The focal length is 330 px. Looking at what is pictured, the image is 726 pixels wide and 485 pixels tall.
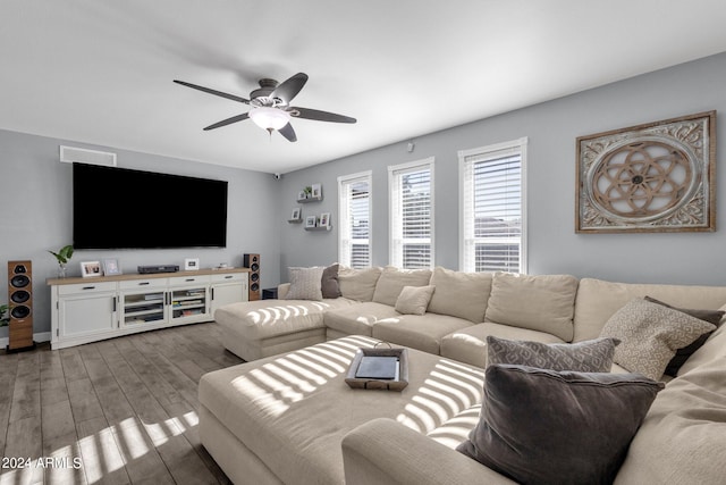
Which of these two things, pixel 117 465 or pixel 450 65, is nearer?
pixel 117 465

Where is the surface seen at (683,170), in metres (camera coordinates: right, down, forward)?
(2.27, -0.51, 2.37)

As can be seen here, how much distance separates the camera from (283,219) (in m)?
6.29

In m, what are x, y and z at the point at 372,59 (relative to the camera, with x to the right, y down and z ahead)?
(0.07, -1.29, 2.35)

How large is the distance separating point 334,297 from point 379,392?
2.61m

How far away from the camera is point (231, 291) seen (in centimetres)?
526

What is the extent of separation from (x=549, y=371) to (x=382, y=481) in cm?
52

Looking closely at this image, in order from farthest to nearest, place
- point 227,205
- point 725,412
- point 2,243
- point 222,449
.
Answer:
1. point 227,205
2. point 2,243
3. point 222,449
4. point 725,412

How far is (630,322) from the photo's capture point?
6.28 feet

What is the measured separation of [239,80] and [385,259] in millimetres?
2696

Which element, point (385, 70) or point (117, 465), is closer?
point (117, 465)

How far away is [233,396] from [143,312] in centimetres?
358

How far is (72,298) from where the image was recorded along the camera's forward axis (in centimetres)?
390

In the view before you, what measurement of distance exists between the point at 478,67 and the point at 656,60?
4.04 ft

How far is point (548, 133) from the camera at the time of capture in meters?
3.05

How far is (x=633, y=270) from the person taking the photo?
8.60ft

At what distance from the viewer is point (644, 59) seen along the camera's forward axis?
2350 millimetres

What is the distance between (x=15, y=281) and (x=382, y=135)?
4423 mm

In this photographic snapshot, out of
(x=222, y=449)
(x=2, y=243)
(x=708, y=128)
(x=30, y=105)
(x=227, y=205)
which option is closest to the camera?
(x=222, y=449)

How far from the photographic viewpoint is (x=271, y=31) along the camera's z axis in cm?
203

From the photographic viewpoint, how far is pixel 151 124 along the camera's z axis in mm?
3639

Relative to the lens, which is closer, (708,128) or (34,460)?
(34,460)

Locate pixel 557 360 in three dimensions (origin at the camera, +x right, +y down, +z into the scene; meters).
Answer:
(0.64, 0.39, 1.10)
